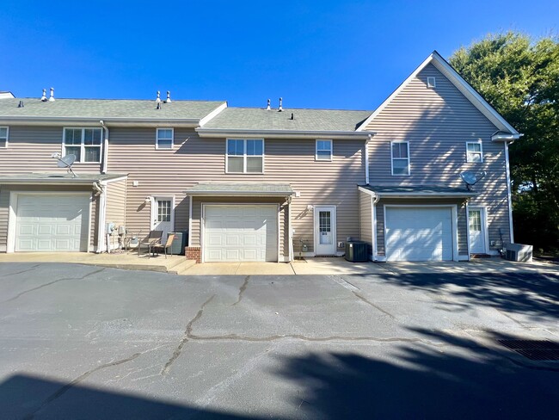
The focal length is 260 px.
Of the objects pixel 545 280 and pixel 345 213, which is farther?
pixel 345 213

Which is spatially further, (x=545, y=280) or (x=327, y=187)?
(x=327, y=187)

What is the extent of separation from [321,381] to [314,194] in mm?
9529

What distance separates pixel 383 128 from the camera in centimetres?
1238

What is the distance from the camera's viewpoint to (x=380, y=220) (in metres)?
10.7

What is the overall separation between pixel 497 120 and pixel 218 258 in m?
14.1

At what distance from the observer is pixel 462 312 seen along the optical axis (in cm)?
513

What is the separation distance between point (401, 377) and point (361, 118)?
13.5 meters

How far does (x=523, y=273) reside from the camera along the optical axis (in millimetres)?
8547

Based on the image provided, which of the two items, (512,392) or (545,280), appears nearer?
(512,392)

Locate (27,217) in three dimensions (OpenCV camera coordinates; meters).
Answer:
(-9.59, 0.28, 9.98)

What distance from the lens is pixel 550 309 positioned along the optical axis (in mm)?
5383

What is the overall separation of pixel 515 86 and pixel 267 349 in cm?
2056

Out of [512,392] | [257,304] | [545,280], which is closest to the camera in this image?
[512,392]

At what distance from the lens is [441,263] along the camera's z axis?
33.3ft

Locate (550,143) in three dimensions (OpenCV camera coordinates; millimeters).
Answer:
(13180, -3238, 12766)

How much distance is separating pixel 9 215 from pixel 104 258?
4.62 m

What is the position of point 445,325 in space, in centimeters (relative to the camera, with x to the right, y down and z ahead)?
(284, 198, 449)

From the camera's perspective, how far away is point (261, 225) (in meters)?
10.5

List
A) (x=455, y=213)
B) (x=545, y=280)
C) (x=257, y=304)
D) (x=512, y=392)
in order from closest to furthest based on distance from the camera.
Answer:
(x=512, y=392)
(x=257, y=304)
(x=545, y=280)
(x=455, y=213)

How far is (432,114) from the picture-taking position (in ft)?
41.0

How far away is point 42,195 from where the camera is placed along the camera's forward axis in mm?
10047

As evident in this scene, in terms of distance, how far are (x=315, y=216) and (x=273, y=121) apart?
525cm
